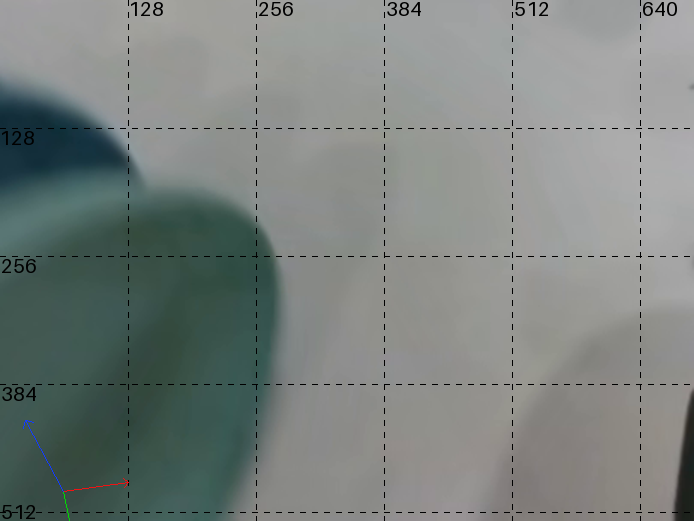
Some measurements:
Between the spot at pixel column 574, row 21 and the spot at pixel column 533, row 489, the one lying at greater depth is the spot at pixel column 574, row 21.
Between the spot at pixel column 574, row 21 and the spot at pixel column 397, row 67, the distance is 0.068 meters.
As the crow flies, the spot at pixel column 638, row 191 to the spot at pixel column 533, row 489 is 0.108 meters.
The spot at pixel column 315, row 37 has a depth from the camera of 0.378 meters.
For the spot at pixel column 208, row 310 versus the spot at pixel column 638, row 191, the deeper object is the spot at pixel column 638, row 191.
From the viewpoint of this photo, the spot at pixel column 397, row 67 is 0.373 meters away.
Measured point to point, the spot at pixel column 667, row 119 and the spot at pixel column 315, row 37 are 0.128 meters apart.
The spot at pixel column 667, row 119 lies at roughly 0.364 meters from the camera.
